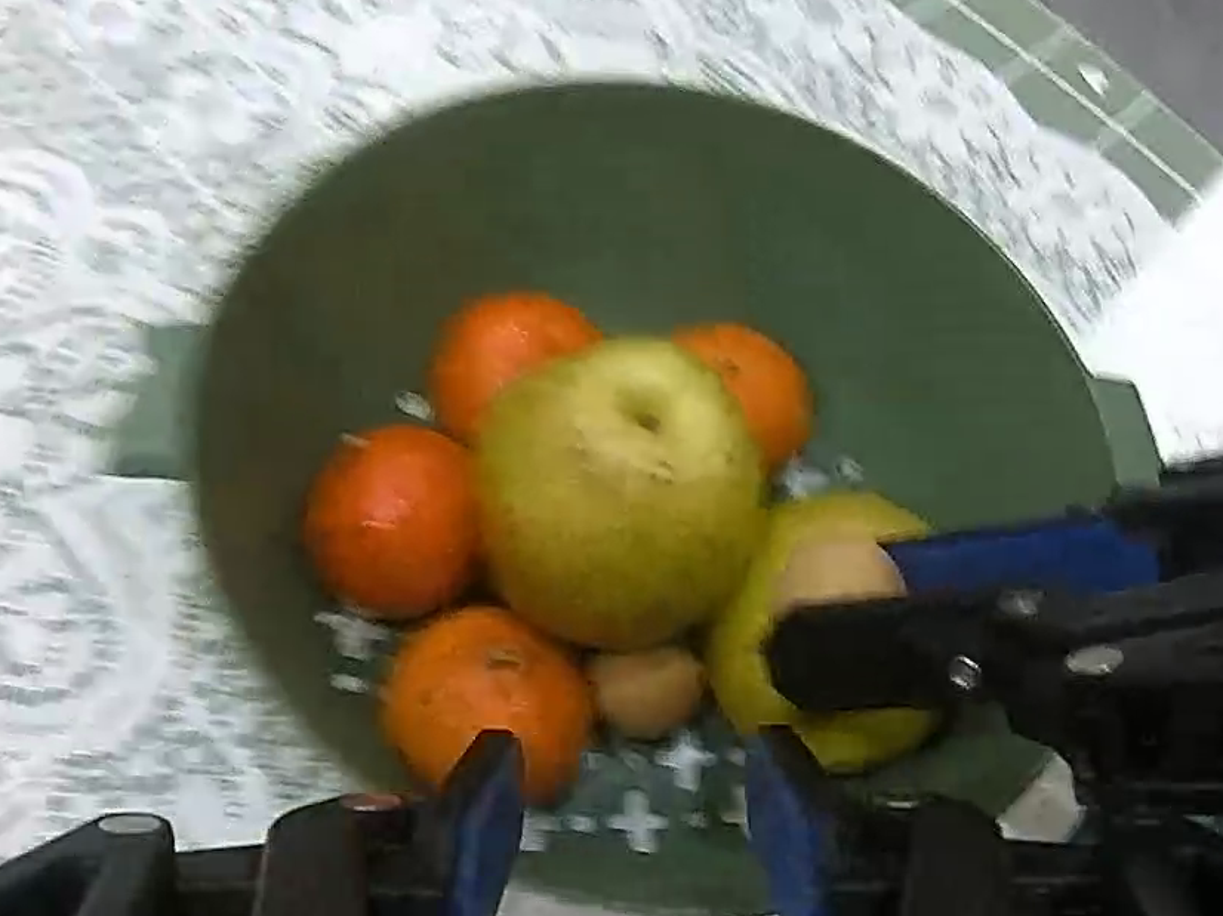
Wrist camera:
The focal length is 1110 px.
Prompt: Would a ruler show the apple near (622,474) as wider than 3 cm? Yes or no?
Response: yes

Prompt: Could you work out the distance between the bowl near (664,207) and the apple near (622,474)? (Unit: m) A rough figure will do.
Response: roughly 0.11 m

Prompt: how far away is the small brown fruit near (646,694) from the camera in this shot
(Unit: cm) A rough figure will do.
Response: roughly 25 cm

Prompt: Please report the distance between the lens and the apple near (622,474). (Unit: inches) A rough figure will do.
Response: roughly 8 in

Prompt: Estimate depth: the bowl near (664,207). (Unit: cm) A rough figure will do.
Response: roughly 29 cm

